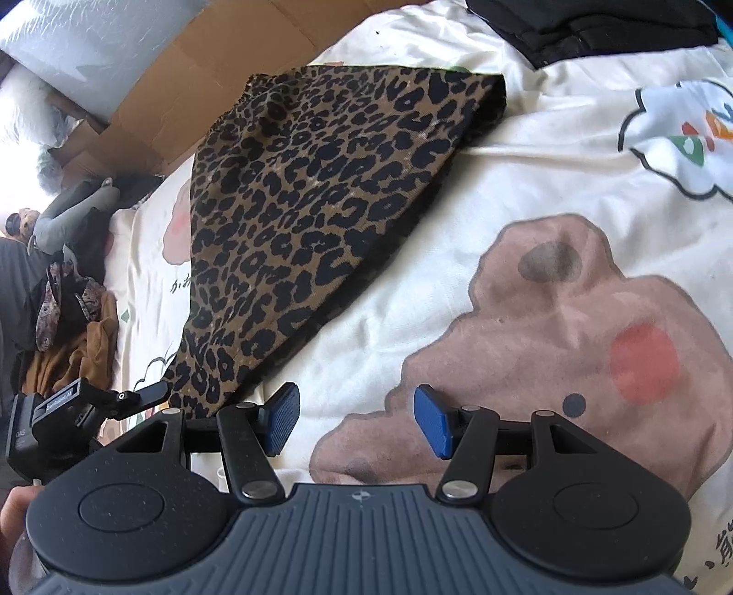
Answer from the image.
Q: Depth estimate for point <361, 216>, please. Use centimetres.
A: 21.5 centimetres, roughly.
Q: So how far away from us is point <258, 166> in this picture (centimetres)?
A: Maybe 31.2 centimetres.
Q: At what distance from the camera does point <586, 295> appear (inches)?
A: It's roughly 5.5 inches from the lens.
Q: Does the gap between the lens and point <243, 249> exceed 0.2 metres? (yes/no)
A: yes
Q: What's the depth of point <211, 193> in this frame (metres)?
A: About 0.316 metres.
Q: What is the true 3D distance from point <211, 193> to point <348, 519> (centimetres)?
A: Around 34.7 centimetres, point to point.
